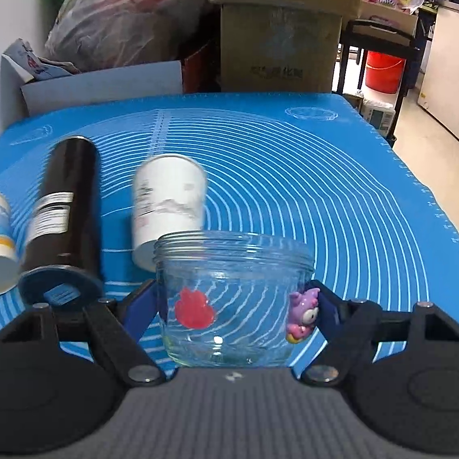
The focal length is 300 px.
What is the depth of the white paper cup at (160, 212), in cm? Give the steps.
Actual span ≈ 5.7 cm
Edge pixels: (132, 212), (205, 213)
Span in the image = √((205 − 132)² + (213 − 212)²) = 73 px
Depth = focal length × actual span ÷ span in the image = 300 × 5.7 ÷ 73 = 23.4 cm
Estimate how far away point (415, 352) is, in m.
0.060
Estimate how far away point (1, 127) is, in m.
0.461
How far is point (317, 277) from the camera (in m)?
0.239
